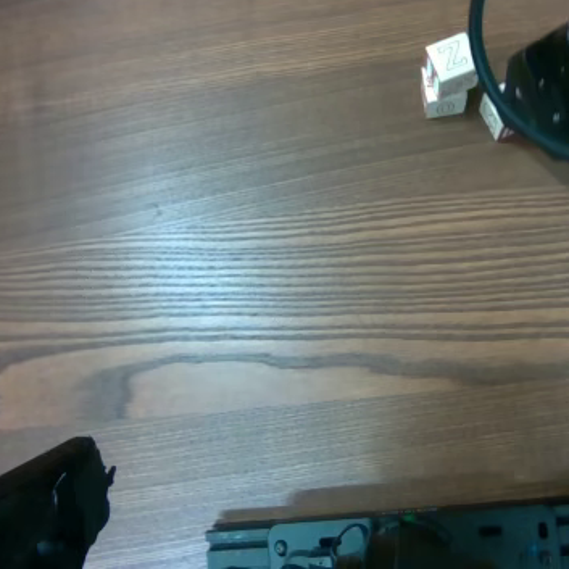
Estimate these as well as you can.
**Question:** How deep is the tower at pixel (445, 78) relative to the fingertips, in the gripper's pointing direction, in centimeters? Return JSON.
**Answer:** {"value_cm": 31.4}

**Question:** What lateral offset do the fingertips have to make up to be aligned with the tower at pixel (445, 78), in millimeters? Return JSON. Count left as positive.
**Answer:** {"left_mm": -59}

